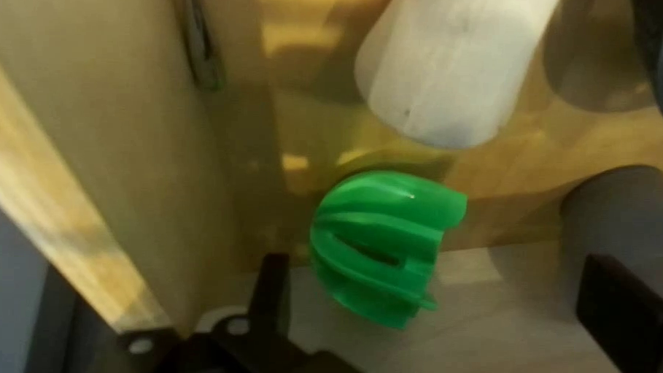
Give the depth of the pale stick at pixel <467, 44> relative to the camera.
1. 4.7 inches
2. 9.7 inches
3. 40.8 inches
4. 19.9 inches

1

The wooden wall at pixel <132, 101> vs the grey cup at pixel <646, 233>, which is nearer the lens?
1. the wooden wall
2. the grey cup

1

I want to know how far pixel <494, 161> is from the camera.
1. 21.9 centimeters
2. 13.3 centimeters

1

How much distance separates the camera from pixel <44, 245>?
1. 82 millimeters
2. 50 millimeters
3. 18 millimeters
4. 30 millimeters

1

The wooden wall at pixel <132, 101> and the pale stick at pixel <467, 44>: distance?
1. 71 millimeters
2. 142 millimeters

1

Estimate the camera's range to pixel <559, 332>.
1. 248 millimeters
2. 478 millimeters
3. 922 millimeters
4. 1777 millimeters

1

